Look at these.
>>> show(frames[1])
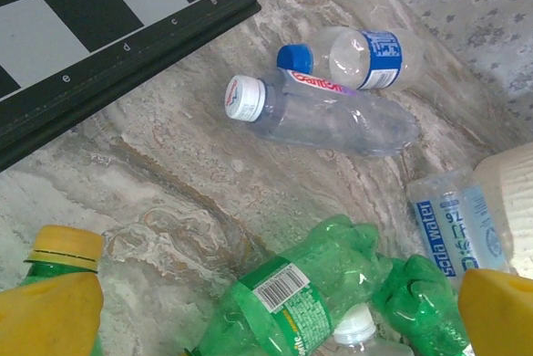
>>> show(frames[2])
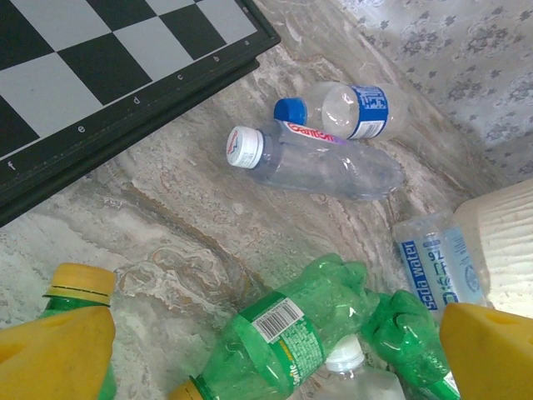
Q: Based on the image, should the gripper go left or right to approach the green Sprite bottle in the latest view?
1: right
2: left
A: 1: right
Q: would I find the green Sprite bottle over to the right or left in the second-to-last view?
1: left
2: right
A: 2: right
